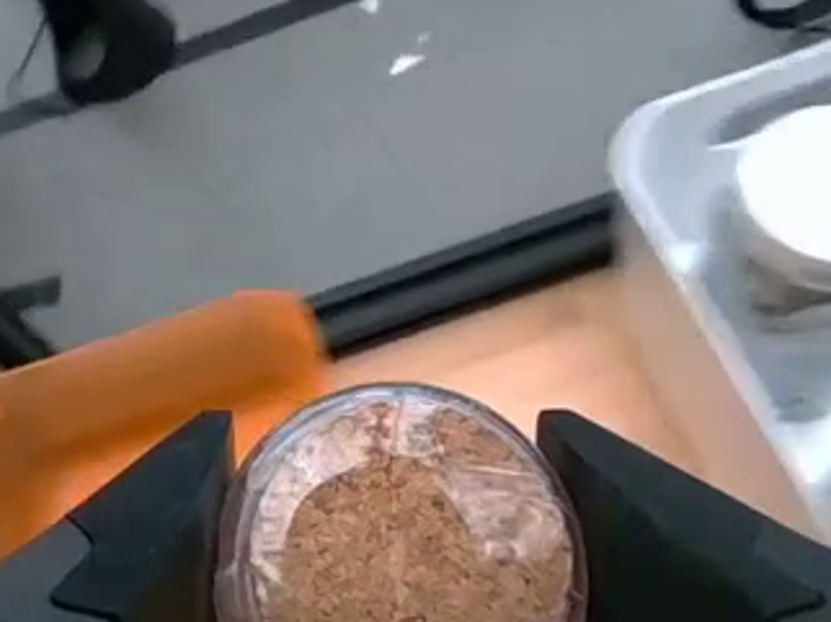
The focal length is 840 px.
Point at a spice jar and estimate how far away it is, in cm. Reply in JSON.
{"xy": [401, 587], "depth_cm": 7.9}
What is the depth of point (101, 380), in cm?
28.6
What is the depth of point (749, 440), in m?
0.212
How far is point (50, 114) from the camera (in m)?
1.627
